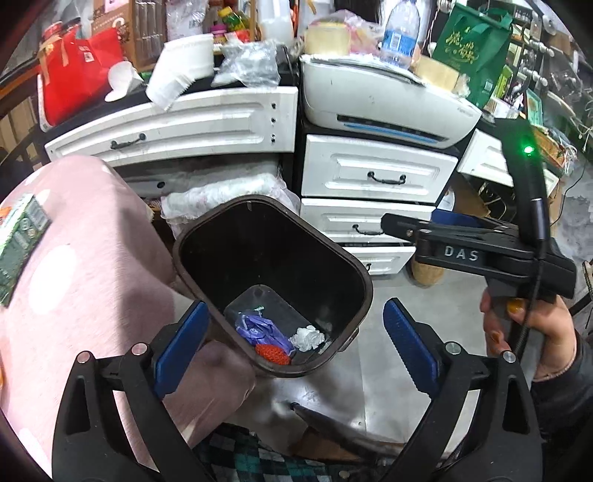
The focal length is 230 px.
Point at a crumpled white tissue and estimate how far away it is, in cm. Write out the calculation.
Location: (307, 337)
Endpoints: (298, 349), (316, 329)
Size in pixels = sqrt((316 - 298)**2 + (349 - 329)**2) = 27 px
True size ~ 6.4 cm
Depth = focal length * true size / size in pixels = 230 * 6.4 / 27 = 54.5 cm
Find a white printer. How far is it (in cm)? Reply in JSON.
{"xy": [386, 108], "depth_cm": 36.8}
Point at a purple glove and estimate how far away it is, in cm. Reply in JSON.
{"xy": [259, 328], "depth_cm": 49.3}
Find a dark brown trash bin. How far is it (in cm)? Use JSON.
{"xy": [361, 274], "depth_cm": 32.5}
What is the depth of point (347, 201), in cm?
59.9
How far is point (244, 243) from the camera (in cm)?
48.1
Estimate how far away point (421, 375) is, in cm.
6.7
